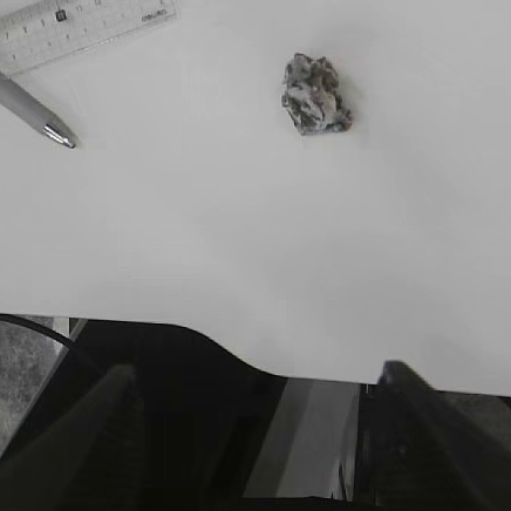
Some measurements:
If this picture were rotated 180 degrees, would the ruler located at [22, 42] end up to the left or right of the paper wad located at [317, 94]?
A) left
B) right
B
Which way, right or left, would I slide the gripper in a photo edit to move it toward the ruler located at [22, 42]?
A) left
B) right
A
